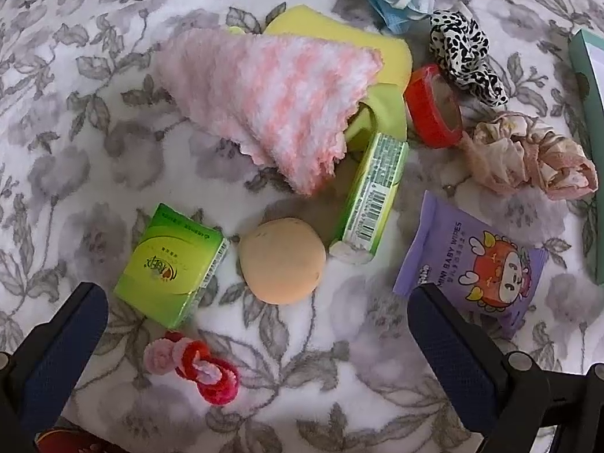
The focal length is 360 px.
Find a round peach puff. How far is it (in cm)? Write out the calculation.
Pixel: (283, 260)
Opposite edges: (261, 223), (304, 297)
Apparent span = sqrt((304 - 261)^2 + (297 - 223)^2) = 86 px
True span: about 4.9 cm
Depth = focal length * true span / apparent span = 360 * 4.9 / 86 = 20.5 cm
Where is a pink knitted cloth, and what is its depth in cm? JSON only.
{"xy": [273, 99], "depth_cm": 18.5}
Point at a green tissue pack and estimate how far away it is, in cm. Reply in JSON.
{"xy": [369, 194], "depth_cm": 17.0}
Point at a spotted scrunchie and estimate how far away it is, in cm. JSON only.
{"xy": [465, 53], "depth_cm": 19.4}
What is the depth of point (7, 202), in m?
0.26
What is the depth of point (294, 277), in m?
0.19
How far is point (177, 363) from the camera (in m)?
0.17
